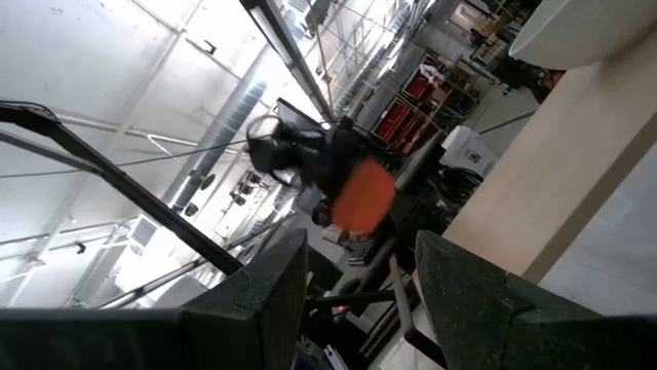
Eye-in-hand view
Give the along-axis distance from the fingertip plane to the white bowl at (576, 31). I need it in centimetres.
Roughly 20.5 centimetres.

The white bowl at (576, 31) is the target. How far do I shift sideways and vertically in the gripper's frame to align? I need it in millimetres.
You'd move 192 millimetres right and 82 millimetres up.

